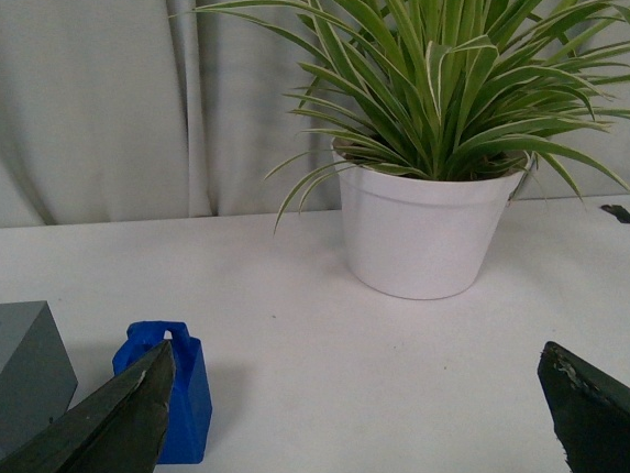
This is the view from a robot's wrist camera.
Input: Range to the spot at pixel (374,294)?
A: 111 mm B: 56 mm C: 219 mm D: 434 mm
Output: D
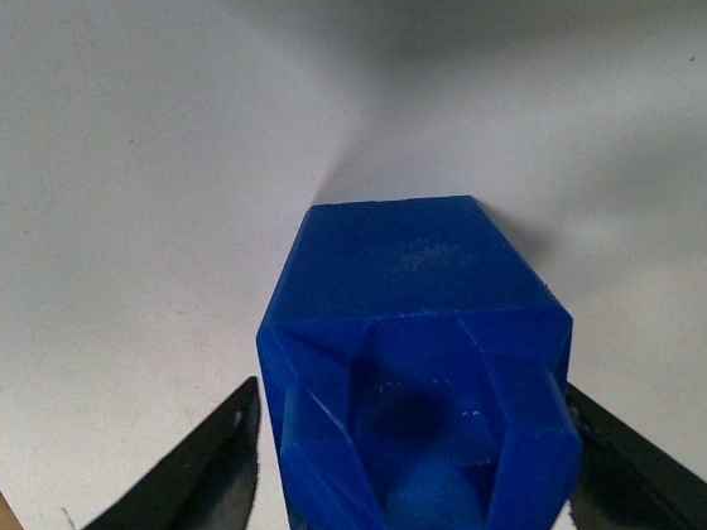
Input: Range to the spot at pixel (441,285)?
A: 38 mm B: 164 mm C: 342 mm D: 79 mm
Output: D
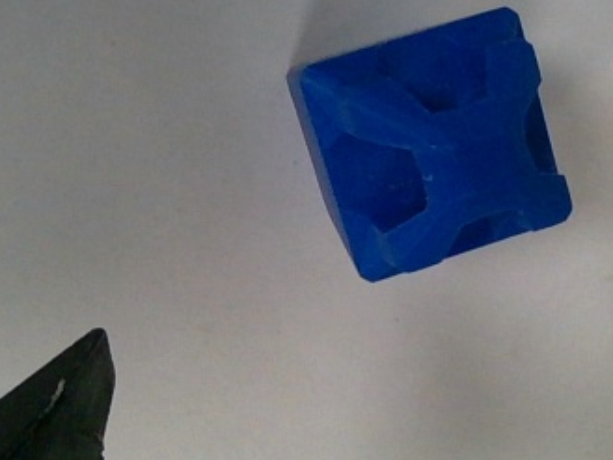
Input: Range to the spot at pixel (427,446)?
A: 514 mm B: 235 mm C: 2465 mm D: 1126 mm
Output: B
